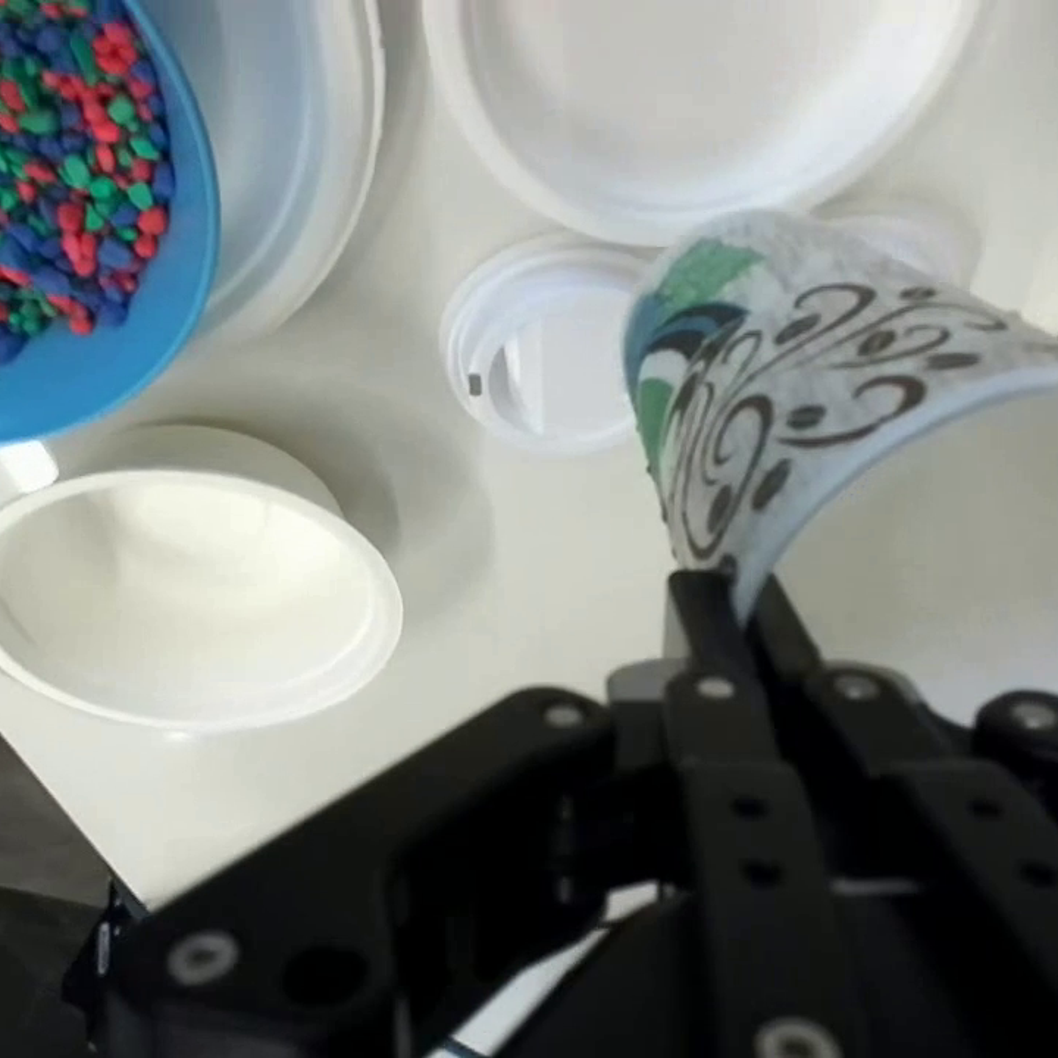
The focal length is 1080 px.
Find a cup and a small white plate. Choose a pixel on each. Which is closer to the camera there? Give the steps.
Cup: pixel (995, 494), depth ≈ 20.2 cm
Small white plate: pixel (669, 112), depth ≈ 32.2 cm
Depths: 20.2 < 32.2
Answer: cup
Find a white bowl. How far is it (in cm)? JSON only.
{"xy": [172, 585], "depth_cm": 45.8}
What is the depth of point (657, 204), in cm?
33.6
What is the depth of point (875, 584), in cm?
21.1
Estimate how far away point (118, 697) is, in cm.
43.8
